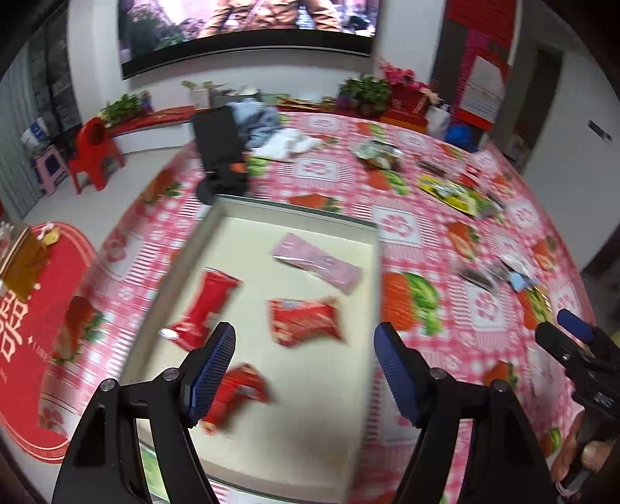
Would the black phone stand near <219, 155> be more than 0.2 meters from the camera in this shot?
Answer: Yes.
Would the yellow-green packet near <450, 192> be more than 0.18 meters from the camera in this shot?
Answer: Yes.
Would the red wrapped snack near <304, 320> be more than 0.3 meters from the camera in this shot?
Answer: No.
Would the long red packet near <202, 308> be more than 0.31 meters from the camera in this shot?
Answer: No.
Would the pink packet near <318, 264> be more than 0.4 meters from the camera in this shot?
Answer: No.
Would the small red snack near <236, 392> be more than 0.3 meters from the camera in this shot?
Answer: No.
